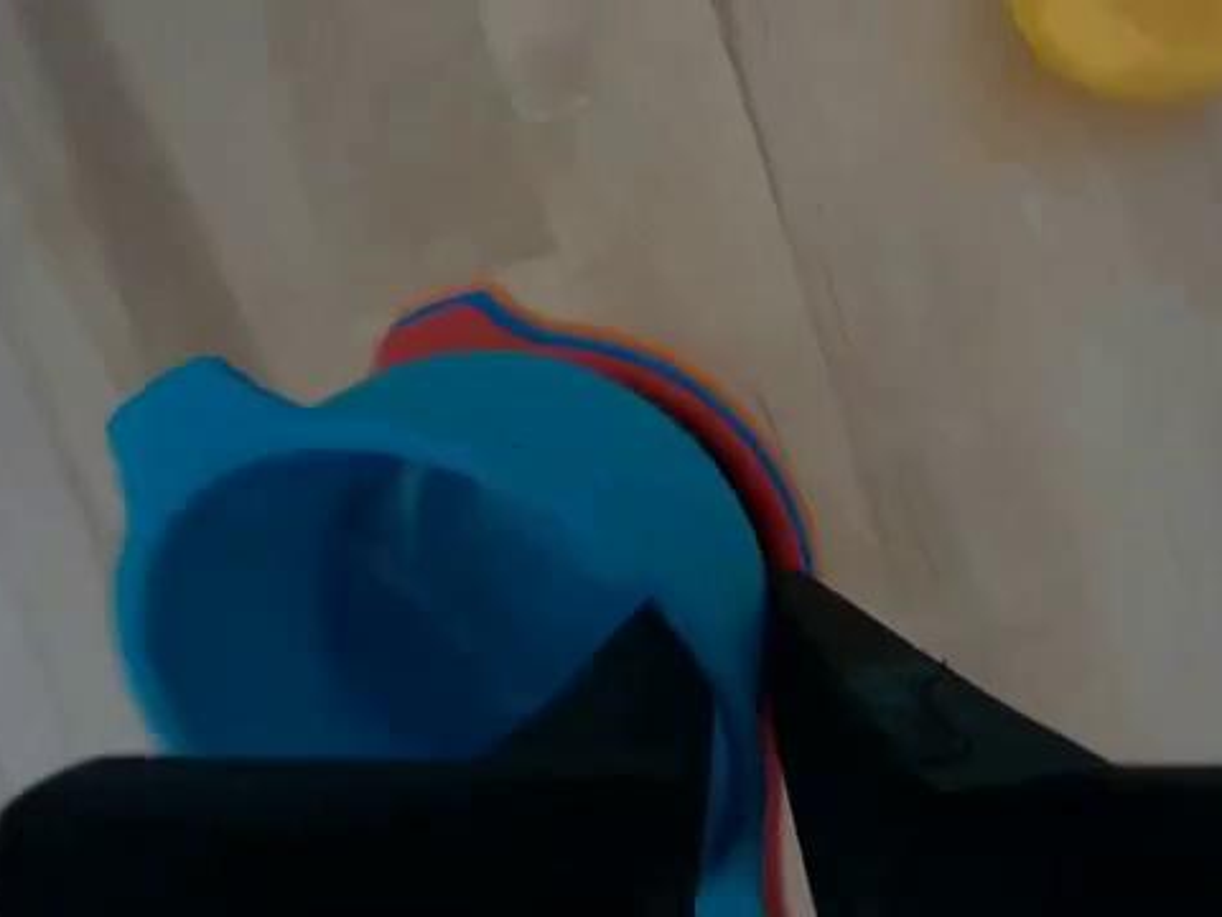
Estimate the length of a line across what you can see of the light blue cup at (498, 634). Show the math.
Physical span ≈ 7.6 cm
Endpoints: (120, 634), (759, 634)
Span in pixels = 759 - 120 = 639 px
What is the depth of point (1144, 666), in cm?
17.5
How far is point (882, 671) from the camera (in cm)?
7.5
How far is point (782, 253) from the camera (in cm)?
16.9
